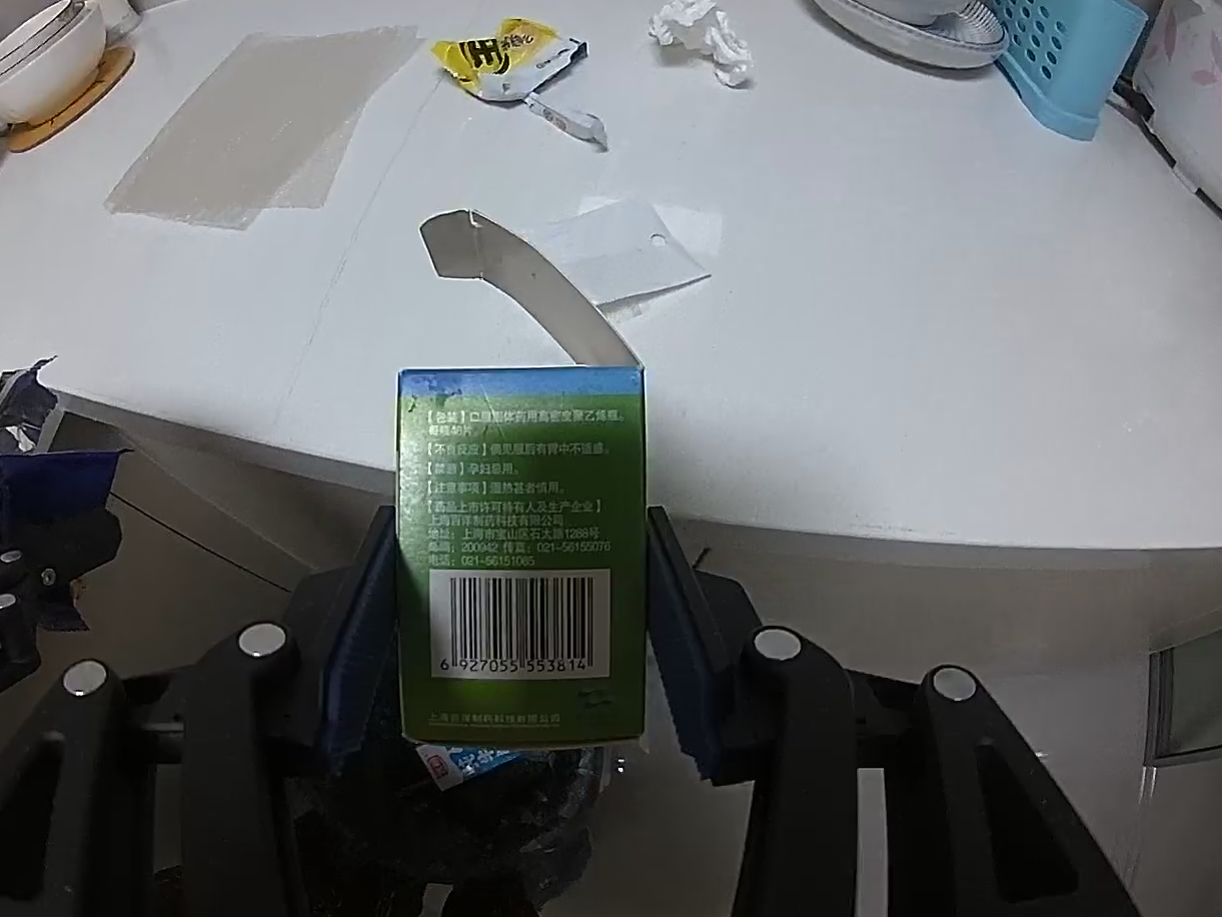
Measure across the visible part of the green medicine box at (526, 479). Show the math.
Physical span: about 4.5 cm
Opposite edges: (397, 481), (646, 478)
Apparent span = sqrt((646 - 397)^2 + (481 - 478)^2) = 249 px
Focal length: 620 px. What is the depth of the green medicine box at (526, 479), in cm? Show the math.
Distance = focal length * physical span / apparent span = 620 * 4.5 / 249 = 11.2 cm
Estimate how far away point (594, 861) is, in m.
0.78
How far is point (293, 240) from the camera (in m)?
0.33
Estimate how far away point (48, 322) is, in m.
0.32
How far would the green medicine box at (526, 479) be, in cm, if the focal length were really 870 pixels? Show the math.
Distance = focal length * physical span / apparent span = 870 * 4.5 / 249 = 15.7 cm
